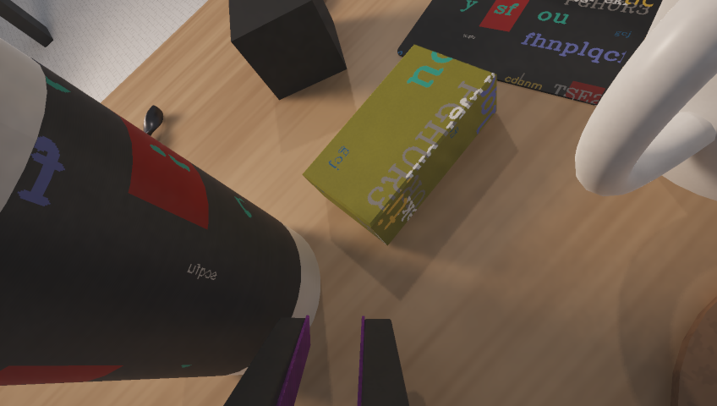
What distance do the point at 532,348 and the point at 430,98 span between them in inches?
3.21

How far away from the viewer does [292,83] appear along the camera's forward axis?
0.547 ft

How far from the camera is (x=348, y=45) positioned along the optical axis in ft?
0.566

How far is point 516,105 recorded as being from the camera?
0.423 ft

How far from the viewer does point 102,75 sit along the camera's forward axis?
1.651 meters

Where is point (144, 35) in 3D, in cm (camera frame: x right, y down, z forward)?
(-101.6, -79.2, 166.7)

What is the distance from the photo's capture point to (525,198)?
11.5cm

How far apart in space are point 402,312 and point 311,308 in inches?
1.23

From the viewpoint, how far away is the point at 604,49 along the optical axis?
12.5 cm

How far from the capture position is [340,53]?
16.2 cm

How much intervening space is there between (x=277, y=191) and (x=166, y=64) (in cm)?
14.0

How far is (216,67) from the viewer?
20.4 cm

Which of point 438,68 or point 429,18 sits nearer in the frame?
point 438,68

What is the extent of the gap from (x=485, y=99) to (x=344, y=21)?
100mm

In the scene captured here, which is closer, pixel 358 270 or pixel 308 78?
pixel 358 270

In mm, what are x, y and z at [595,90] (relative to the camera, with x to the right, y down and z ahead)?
(81, -38, 120)

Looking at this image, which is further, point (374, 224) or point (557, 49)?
point (557, 49)

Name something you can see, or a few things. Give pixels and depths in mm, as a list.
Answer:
- box [404, 139]: 114 mm
- bottle [127, 248]: 60 mm
- card [539, 40]: 136 mm
- block [287, 41]: 148 mm
